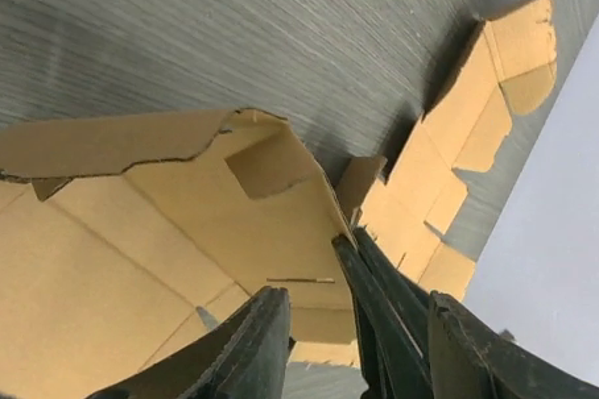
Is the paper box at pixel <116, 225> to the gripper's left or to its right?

left

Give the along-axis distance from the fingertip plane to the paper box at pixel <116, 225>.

6.9cm

